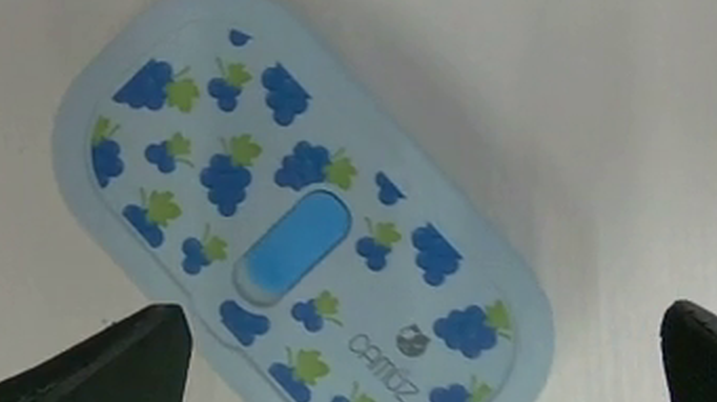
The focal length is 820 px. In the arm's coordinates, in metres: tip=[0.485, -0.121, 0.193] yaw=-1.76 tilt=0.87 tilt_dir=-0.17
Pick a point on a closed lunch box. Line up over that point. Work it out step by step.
Closed lunch box: pixel (301, 264)
Going straight down, the gripper lands at: (436, 276)
Gap right in the image ≈ -0.046 m
Gap up in the image ≈ 0.004 m
Image right, in the arm's axes = (cos(yaw), sin(yaw)) = (cos(-1.76), sin(-1.76)) = (-0.188, -0.982)
Image up, in the arm's axes = (-sin(yaw), cos(yaw)) = (0.982, -0.188)
Move = gap right × image right + gap up × image up = -0.046 × (-0.188, -0.982) + 0.004 × (0.982, -0.188) = (0.013, 0.044) m
New position = tip + move = (0.485, -0.121) + (0.013, 0.044) = (0.498, -0.077) m
Length of the move = √(0.013² + 0.044²) = 0.046 m
Lined up already (within 0.02 m)? 0.046 ≥ 0.02, so no
